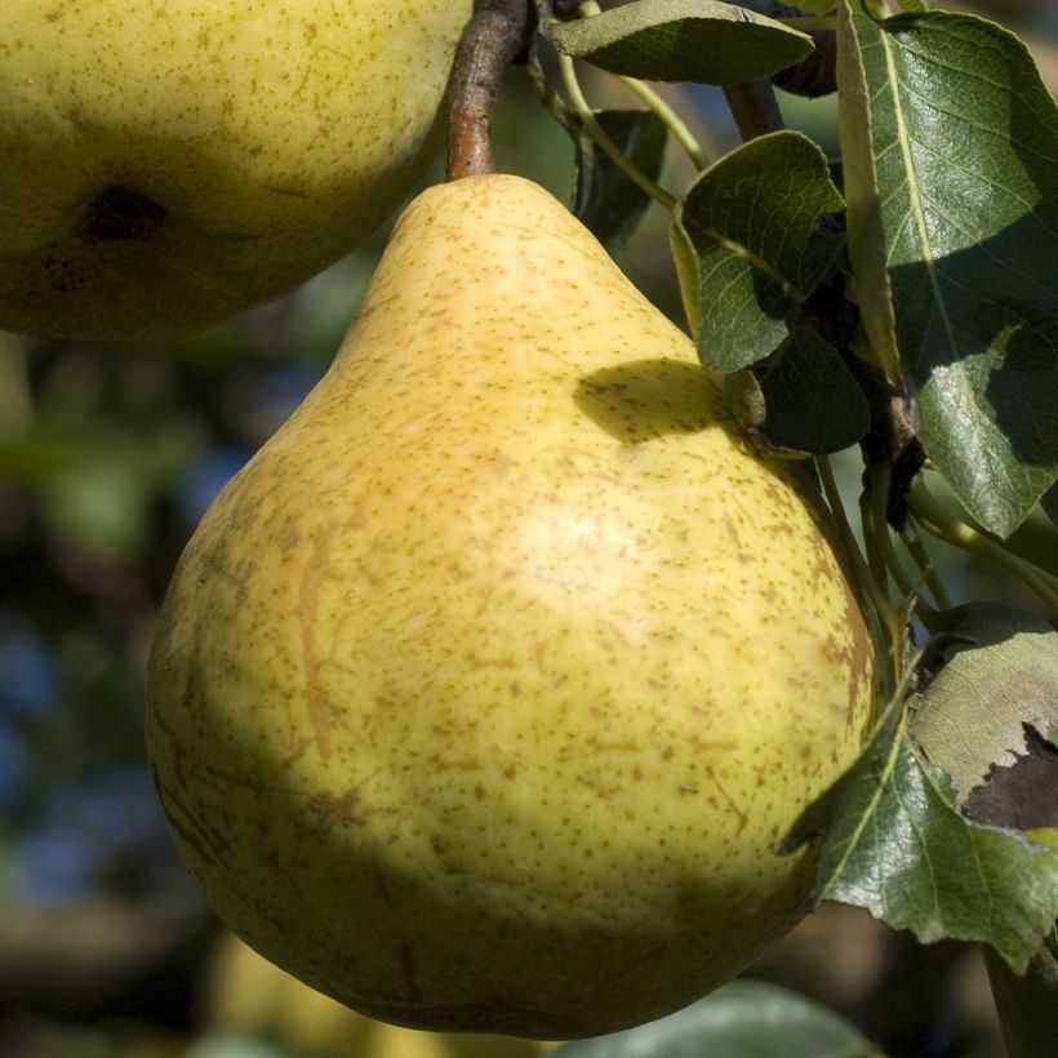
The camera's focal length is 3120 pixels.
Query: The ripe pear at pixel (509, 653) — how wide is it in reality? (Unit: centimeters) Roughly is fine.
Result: 8cm
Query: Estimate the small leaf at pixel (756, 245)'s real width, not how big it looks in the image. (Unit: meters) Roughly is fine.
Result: 0.02m
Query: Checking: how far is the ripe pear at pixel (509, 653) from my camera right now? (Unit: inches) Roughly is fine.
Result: 13in
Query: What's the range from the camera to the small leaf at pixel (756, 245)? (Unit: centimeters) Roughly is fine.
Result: 35cm
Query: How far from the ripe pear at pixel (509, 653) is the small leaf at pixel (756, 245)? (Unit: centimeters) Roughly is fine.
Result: 6cm
